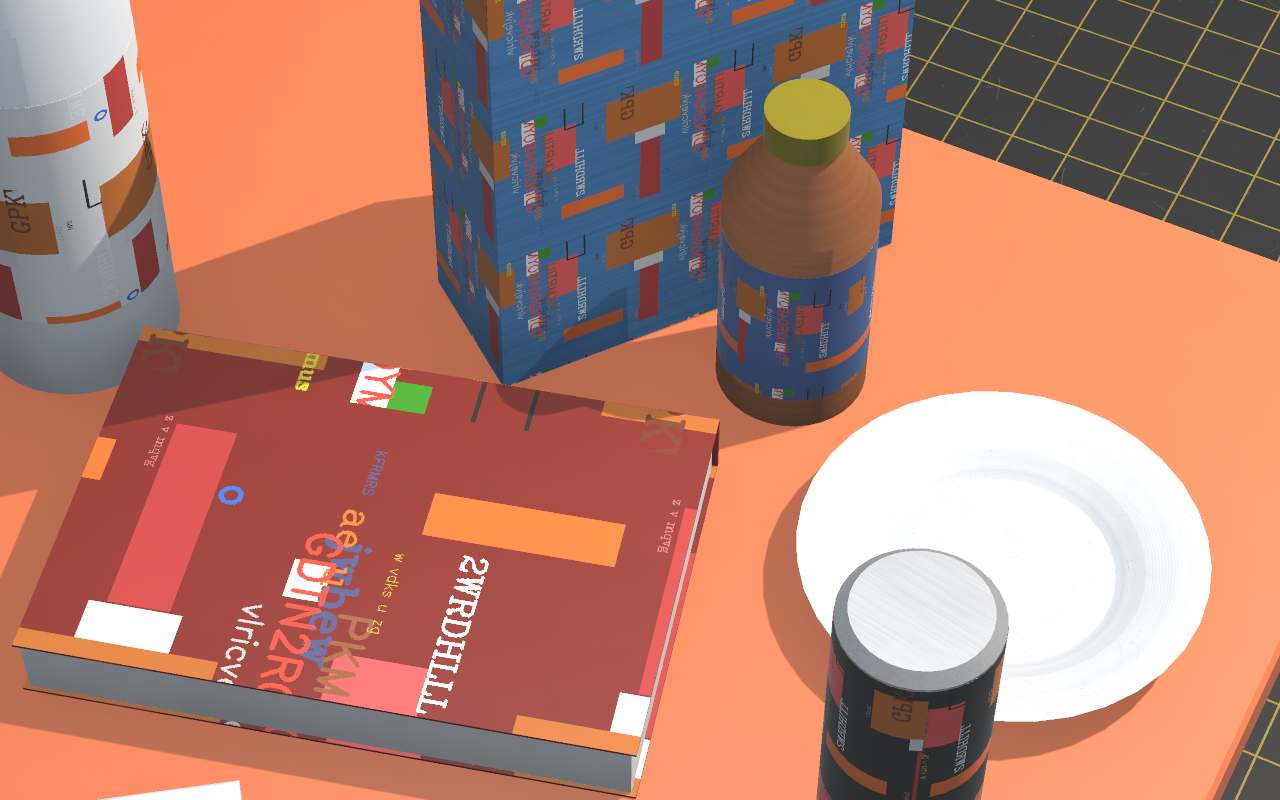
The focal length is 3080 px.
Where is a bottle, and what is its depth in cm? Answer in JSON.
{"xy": [797, 261], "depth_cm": 107.9}
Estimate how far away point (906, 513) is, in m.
1.117
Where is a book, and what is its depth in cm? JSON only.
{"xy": [377, 560], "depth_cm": 107.4}
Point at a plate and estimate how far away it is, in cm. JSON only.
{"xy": [1034, 527], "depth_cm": 111.3}
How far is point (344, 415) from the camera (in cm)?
111.6
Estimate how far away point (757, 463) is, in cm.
113.7
